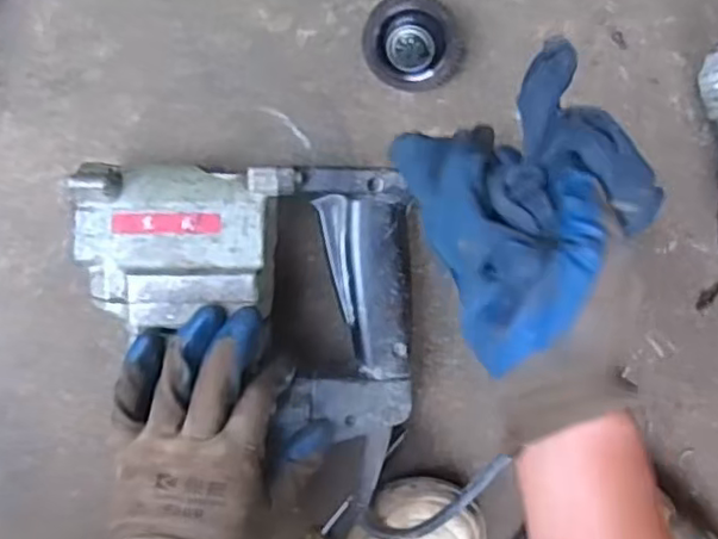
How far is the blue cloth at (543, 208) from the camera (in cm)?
38.1
